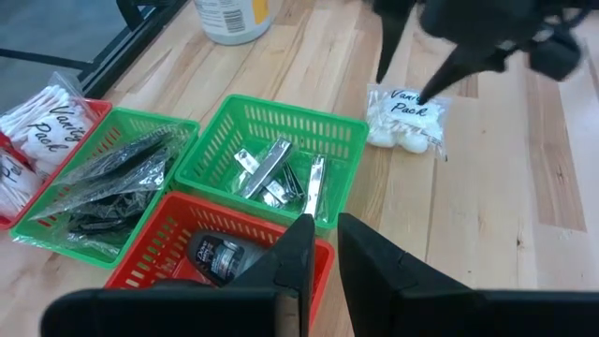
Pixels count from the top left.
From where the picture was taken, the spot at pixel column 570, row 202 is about 0.28 m away.
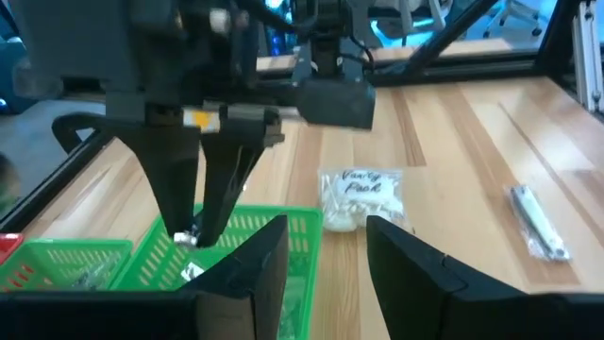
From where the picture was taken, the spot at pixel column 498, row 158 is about 0.36 m away.
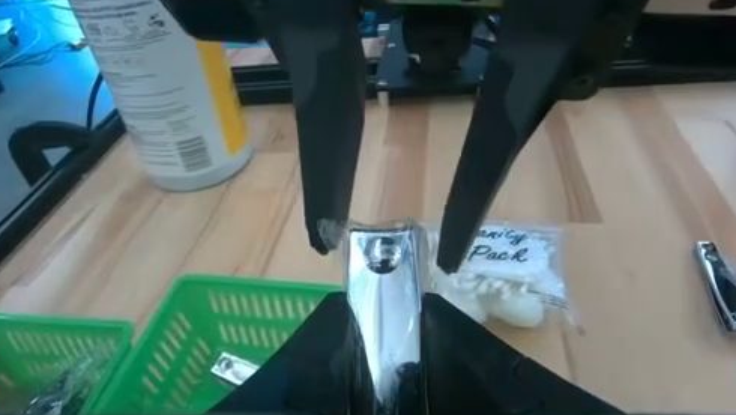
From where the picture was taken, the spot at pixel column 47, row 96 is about 2.96 m away.
